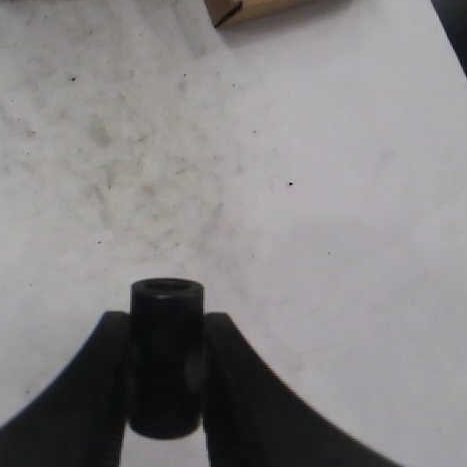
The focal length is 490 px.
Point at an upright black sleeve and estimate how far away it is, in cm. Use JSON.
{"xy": [166, 359], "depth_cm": 10.7}
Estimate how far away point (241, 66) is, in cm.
38.1
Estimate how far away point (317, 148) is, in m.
0.395
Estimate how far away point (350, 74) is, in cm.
41.3
